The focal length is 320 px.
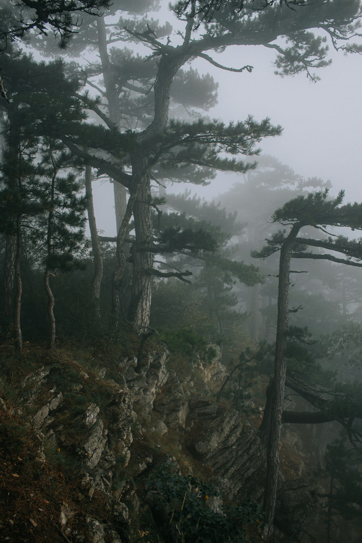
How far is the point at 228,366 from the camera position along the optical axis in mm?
18438

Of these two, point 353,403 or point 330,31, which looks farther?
point 330,31

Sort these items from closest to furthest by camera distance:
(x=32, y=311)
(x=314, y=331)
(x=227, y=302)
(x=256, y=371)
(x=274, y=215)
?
(x=32, y=311) → (x=274, y=215) → (x=256, y=371) → (x=227, y=302) → (x=314, y=331)

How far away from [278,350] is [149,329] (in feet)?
14.9

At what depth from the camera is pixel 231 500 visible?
8.80m

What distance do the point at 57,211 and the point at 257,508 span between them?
6936 millimetres

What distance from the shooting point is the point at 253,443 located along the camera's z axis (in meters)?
10.3

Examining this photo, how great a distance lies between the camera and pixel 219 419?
9828 millimetres

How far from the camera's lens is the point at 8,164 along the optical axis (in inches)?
282

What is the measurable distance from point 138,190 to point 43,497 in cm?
1052

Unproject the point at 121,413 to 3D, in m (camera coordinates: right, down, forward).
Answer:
(-1.24, 2.94, 6.65)

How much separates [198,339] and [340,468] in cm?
735

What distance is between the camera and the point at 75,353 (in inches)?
317

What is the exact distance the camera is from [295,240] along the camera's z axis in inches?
456

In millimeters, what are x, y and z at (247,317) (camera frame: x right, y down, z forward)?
(4390, 3043, 21312)

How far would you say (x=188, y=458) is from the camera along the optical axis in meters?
8.62

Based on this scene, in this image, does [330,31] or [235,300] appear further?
[235,300]

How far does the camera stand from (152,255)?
44.0 feet

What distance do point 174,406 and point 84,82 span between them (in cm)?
1230

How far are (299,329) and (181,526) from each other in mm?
7531

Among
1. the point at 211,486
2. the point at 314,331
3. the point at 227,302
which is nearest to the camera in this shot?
the point at 211,486

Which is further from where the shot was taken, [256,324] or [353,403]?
[256,324]

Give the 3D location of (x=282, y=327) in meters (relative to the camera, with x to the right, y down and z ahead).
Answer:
(3.48, 1.94, 11.05)
